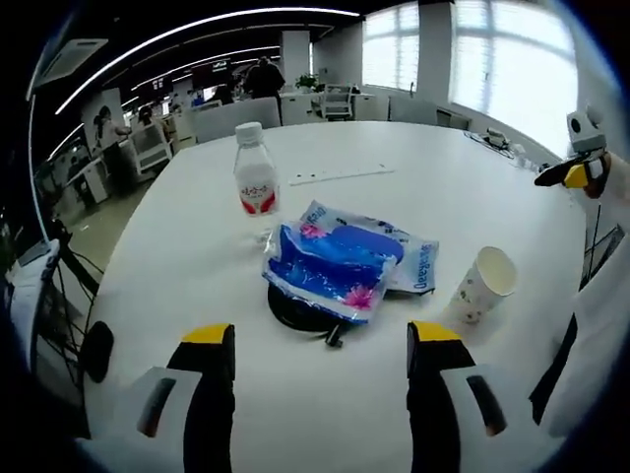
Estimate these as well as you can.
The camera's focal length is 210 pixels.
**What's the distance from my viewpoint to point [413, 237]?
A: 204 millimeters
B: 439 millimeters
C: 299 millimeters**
C

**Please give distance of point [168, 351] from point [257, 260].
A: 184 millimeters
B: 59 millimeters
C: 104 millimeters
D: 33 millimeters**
A

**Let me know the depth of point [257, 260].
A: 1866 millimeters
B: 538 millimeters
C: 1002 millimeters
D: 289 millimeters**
D

